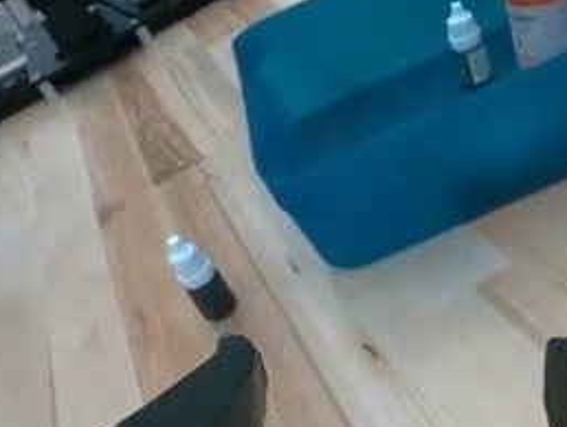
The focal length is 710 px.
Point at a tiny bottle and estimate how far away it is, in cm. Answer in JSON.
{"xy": [196, 274], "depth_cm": 34.0}
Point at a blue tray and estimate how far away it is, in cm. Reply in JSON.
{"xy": [392, 152], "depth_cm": 30.2}
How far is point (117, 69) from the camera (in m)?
0.695
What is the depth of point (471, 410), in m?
0.268
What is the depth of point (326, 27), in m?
0.443
